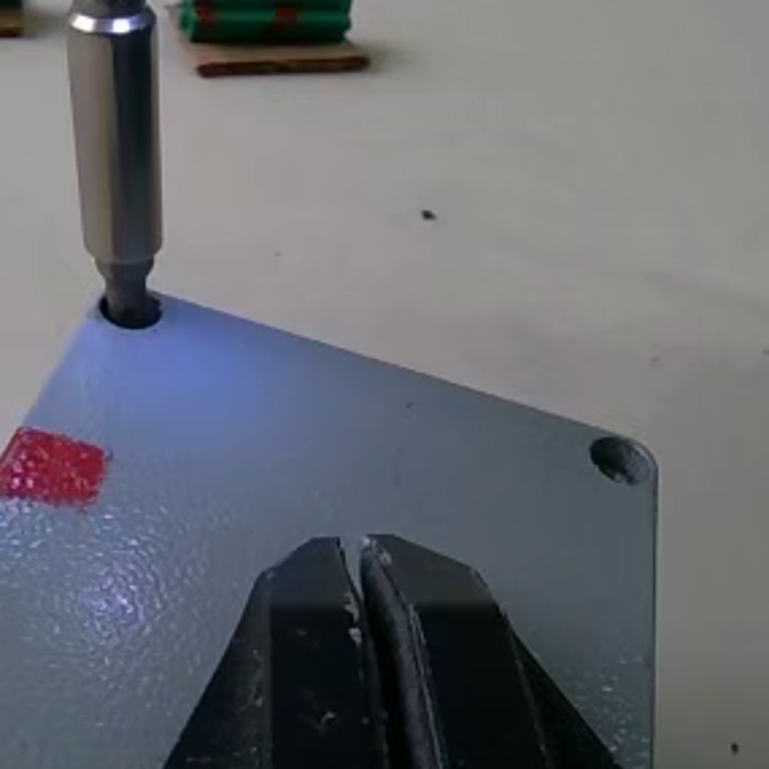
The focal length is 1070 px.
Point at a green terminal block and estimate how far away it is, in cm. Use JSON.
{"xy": [244, 12], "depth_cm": 26.8}
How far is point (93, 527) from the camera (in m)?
0.112
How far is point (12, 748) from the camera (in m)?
0.095
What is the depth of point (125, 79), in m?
0.105
